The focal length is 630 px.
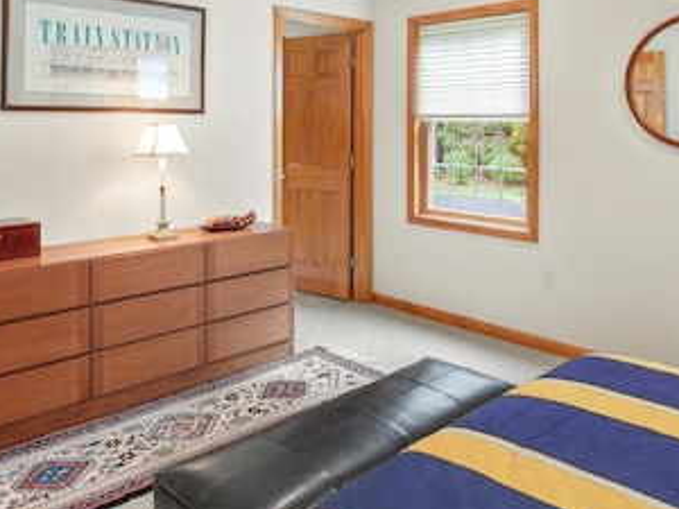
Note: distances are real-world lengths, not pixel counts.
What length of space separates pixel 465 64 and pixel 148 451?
2.96 meters

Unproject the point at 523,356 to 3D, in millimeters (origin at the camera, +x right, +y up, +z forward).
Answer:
(1116, -585, 3853)

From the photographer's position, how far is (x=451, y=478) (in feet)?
4.61

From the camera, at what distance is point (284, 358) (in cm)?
388

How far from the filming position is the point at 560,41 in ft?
11.7

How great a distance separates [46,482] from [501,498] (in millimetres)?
2004

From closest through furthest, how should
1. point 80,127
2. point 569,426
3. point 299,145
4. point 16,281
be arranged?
point 569,426, point 16,281, point 80,127, point 299,145

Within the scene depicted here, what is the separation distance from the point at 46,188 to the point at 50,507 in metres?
1.55

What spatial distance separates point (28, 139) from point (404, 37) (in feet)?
8.40

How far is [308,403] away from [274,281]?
775 mm

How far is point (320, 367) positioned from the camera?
374 centimetres

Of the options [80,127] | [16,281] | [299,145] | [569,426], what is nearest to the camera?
[569,426]

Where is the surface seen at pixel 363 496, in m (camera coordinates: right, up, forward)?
(0.05, -0.48, 1.36)

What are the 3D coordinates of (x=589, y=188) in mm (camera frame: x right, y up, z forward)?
(1462, 392, 3578)

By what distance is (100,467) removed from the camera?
9.11 feet

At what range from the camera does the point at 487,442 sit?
1.55 meters

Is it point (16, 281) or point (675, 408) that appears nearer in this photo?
point (675, 408)

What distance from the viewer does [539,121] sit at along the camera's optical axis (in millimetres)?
3749

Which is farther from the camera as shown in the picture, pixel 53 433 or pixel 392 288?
pixel 392 288

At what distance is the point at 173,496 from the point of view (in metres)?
1.79

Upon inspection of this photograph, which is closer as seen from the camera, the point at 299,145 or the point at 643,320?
the point at 643,320

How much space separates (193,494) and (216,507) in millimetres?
96

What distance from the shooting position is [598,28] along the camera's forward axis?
3372 mm
